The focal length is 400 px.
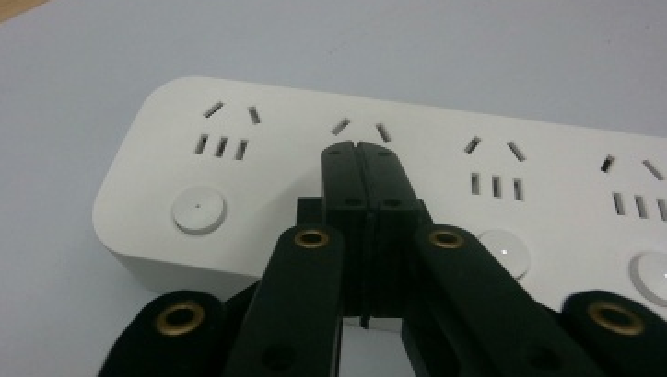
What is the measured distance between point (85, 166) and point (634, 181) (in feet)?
0.624

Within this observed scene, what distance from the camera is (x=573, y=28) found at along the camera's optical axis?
206 millimetres

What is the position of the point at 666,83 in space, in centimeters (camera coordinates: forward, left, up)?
(18.7, -15.4, 4.9)

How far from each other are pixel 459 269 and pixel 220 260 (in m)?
0.062

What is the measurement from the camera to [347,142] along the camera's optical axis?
0.389 ft

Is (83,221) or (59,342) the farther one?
(83,221)

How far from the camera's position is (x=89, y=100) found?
169 mm

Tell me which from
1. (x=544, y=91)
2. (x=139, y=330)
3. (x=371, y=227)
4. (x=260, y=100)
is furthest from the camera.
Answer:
(x=544, y=91)

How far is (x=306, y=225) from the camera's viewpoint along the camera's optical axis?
0.080 m

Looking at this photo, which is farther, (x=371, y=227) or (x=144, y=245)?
(x=144, y=245)

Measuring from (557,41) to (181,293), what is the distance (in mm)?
212

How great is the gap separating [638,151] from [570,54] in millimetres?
88

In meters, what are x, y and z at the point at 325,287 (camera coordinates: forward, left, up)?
(0.064, 0.001, -0.016)

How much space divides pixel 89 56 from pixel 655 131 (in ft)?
0.829

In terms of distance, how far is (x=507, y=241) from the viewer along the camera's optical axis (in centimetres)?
10.9

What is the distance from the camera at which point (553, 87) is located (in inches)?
7.22

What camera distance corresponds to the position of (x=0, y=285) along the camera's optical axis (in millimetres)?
128

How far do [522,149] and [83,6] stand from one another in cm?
21.4

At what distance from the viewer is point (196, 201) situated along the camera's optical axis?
110mm

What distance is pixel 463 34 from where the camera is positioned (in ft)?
0.656

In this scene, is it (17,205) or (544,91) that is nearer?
(17,205)

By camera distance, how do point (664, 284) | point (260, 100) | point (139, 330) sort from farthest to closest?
point (260, 100) → point (664, 284) → point (139, 330)

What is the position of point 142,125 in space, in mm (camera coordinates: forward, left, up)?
(125, 60, 20)
